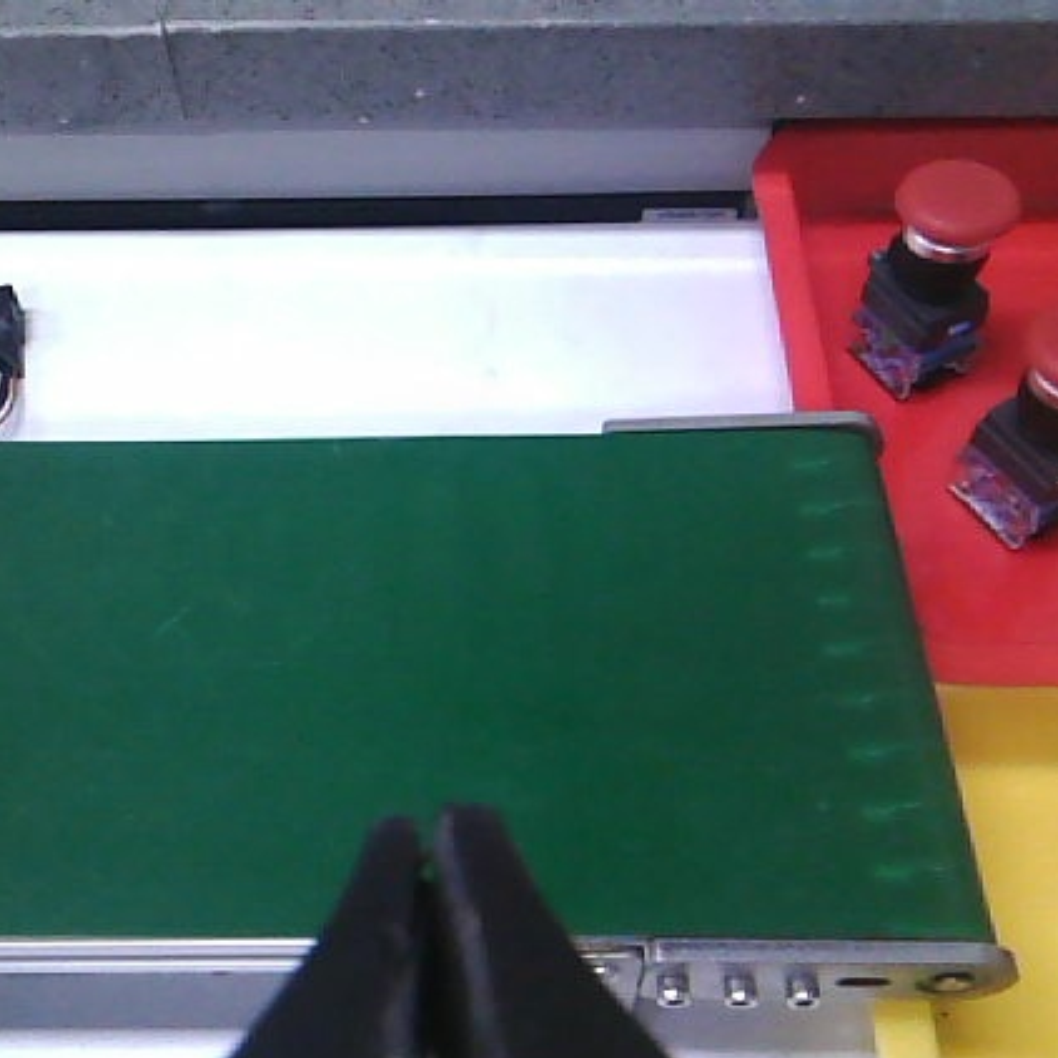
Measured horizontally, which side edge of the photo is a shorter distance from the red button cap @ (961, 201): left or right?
Right

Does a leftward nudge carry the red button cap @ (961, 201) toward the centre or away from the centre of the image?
Toward the centre

